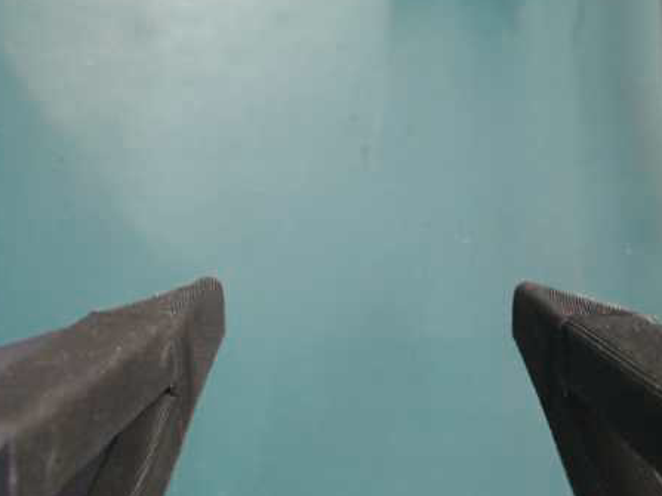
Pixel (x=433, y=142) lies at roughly 12.0 inches from the camera.
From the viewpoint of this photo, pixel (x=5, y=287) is 10.9 inches away.
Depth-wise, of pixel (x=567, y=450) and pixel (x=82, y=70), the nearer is pixel (x=567, y=450).
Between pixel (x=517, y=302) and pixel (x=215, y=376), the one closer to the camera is pixel (x=517, y=302).
